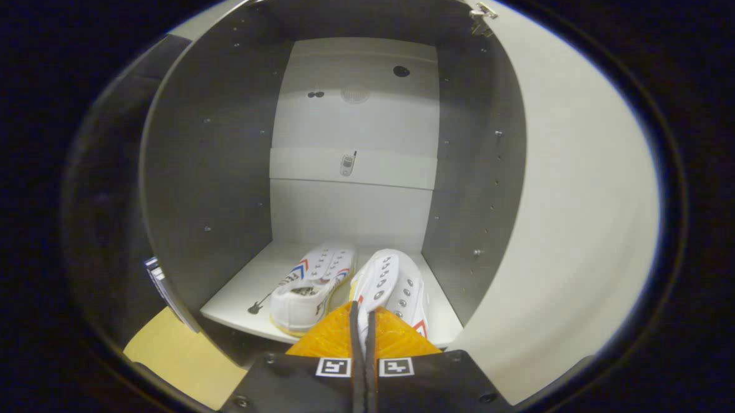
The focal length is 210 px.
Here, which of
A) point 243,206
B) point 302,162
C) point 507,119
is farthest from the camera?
point 302,162

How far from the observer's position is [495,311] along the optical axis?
0.414 feet

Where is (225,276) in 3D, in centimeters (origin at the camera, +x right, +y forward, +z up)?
(-21.9, 24.3, -12.0)

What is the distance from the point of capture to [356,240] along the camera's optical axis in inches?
17.10

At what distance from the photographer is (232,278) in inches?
10.26

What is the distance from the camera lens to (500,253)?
16.9cm

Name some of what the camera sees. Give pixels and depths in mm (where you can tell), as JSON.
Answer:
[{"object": "cabinet door", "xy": [579, 206]}, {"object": "open shoe cabinet", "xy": [208, 175], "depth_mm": 204}]

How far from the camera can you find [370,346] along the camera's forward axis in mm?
81

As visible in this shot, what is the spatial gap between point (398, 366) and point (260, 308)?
0.23 metres

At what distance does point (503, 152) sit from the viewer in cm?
17.6

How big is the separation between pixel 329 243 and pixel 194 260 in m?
0.25

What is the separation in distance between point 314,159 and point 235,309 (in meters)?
0.33

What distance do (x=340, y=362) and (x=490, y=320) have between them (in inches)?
5.66

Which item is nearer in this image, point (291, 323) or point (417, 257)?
point (291, 323)

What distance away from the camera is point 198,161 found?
177mm

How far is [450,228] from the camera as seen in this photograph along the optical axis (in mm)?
300

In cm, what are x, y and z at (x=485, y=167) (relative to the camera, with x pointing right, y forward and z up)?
(14.1, 21.3, 5.6)

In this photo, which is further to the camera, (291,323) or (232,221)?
(232,221)
